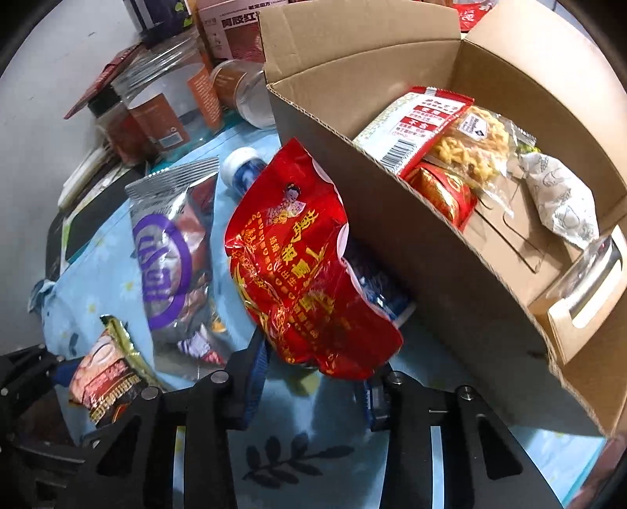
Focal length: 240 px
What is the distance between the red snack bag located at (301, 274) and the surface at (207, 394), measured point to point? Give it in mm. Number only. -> 52
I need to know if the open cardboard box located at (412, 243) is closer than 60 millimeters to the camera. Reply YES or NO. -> NO
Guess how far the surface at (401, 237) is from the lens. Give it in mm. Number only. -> 79
